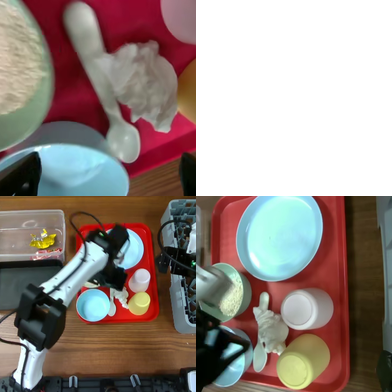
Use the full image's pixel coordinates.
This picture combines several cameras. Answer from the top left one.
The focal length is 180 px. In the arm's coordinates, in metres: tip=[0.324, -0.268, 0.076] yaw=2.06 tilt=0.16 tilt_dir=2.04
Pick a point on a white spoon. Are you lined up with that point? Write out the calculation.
White spoon: pixel (101, 92)
Spot straight below the gripper: (98, 101)
Error right in the picture ~ 0.003 m
Error up in the picture ~ 0.010 m
Picture right, in the arm's axes = (cos(yaw), sin(yaw)) = (cos(2.06), sin(2.06)) = (-0.470, 0.883)
Picture up, in the arm's axes = (-sin(yaw), cos(yaw)) = (-0.883, -0.470)
Move = error right * picture right + error up * picture up = 0.003 * (-0.470, 0.883) + 0.010 * (-0.883, -0.470) = (-0.010, -0.002) m
Goal = tip + move = (0.324, -0.268) + (-0.010, -0.002) = (0.314, -0.270) m
Distance to move = sqrt((-0.010)**2 + (-0.002)**2) = 0.010 m
Lined up (within 0.02 m)? 0.010 < 0.02, so yes
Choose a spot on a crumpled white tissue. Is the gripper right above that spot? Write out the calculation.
Crumpled white tissue: pixel (147, 87)
Spot straight below the gripper: (98, 101)
Error right in the picture ~ 0.034 m
Error up in the picture ~ 0.023 m
Picture right, in the arm's axes = (cos(yaw), sin(yaw)) = (cos(2.06), sin(2.06)) = (-0.470, 0.883)
Picture up, in the arm's axes = (-sin(yaw), cos(yaw)) = (-0.883, -0.470)
Move = error right * picture right + error up * picture up = 0.034 * (-0.470, 0.883) + 0.023 * (-0.883, -0.470) = (-0.036, 0.019) m
Goal = tip + move = (0.324, -0.268) + (-0.036, 0.019) = (0.288, -0.249) m
Distance to move = sqrt((-0.036)**2 + 0.019**2) = 0.041 m
Lined up (within 0.02 m)? 0.041 >= 0.02, so no
